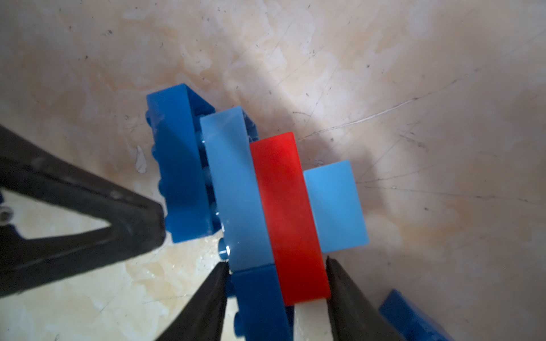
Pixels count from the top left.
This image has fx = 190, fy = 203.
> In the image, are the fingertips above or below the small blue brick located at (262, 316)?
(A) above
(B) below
A
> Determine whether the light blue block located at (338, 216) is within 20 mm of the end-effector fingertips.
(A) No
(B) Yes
A
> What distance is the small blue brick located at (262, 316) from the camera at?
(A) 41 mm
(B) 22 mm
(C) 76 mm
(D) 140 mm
C
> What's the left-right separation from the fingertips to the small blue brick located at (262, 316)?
5 mm to the left
